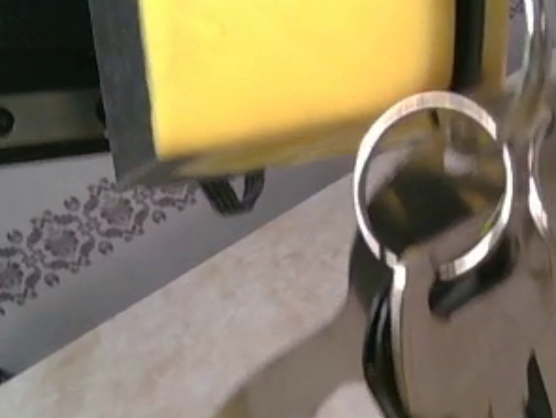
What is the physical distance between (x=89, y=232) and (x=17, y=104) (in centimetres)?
62.9

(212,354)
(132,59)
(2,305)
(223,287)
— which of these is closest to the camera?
(132,59)

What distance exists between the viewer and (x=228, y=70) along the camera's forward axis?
0.084m

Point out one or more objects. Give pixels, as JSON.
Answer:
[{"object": "keyring", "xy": [362, 202]}]

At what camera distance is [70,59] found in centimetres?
14.6

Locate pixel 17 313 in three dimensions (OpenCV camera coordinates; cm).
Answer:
(-25.0, 10.4, 76.5)

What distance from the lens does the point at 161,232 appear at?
2.564 feet

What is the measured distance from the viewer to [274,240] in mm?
729

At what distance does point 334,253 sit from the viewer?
2.193 feet

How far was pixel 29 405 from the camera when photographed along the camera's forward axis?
68.5 cm

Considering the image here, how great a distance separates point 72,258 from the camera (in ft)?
2.502

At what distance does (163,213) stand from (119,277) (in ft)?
0.263

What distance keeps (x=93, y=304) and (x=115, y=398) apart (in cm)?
16.7

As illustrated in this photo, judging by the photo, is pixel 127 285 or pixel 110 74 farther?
pixel 127 285

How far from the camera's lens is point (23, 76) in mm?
144

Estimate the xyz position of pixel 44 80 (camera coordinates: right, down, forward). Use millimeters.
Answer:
(-42, -23, 146)

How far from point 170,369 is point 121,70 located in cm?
56.0

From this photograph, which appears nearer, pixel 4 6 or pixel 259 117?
pixel 259 117
